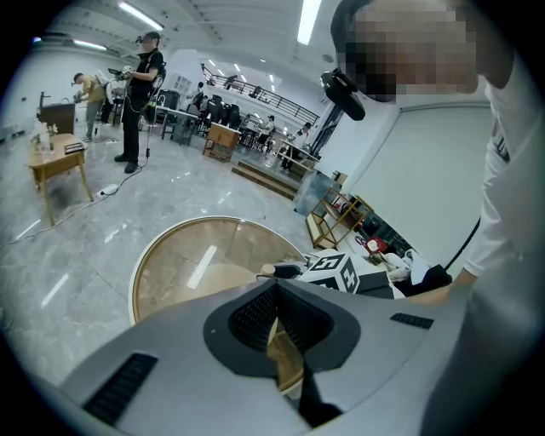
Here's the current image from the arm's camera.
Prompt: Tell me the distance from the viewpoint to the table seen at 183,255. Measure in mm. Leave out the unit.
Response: 377

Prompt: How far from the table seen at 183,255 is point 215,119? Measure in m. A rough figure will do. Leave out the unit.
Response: 3.88

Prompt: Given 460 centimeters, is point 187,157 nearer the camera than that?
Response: Yes

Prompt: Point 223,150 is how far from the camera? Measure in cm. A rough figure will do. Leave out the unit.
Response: 273

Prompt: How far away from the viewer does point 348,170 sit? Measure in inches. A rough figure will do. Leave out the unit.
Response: 79

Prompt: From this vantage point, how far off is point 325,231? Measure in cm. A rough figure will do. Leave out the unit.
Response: 192

